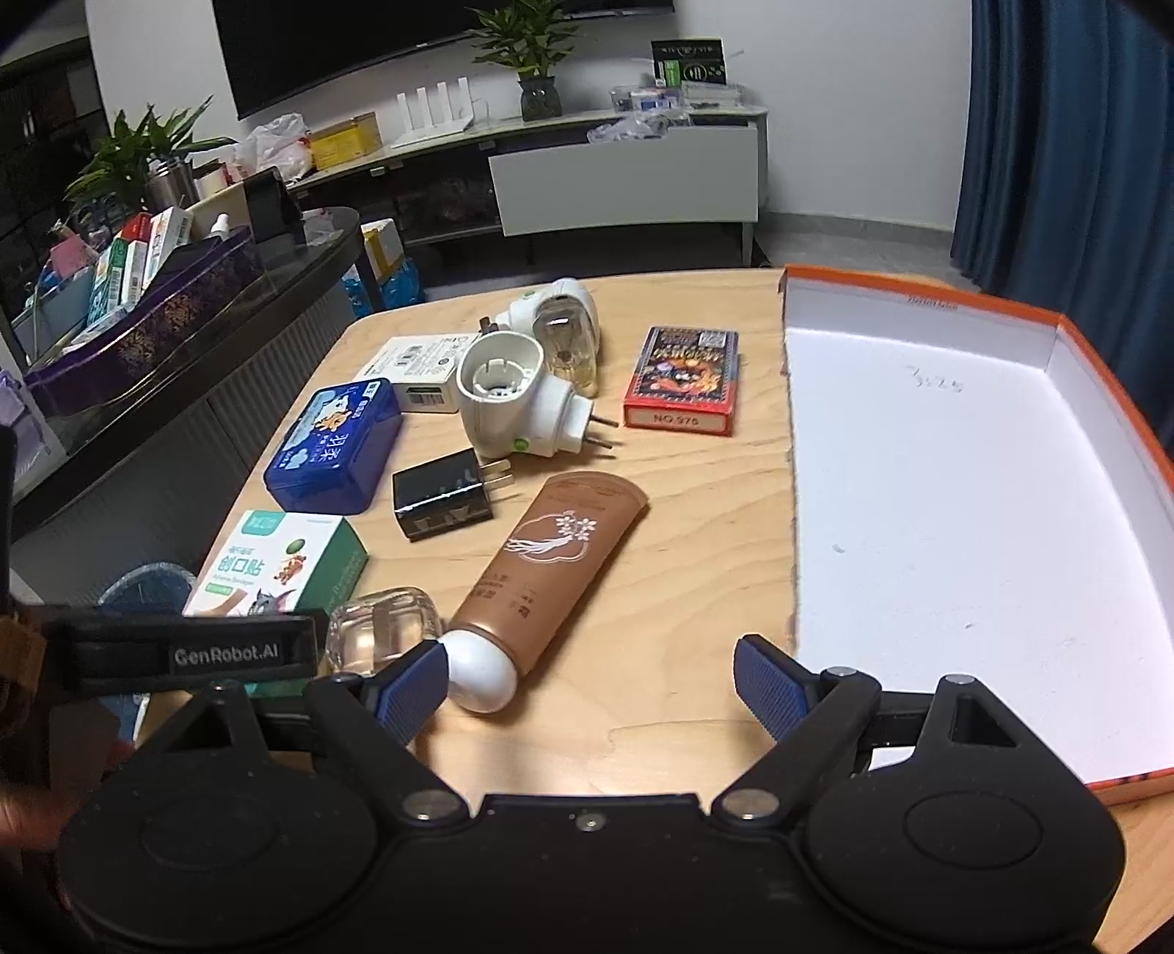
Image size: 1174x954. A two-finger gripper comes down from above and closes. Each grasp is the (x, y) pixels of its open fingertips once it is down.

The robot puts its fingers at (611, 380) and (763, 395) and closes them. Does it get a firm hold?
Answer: Yes

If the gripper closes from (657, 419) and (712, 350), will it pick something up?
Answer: No

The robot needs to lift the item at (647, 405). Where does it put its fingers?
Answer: [[621, 378], [755, 387]]

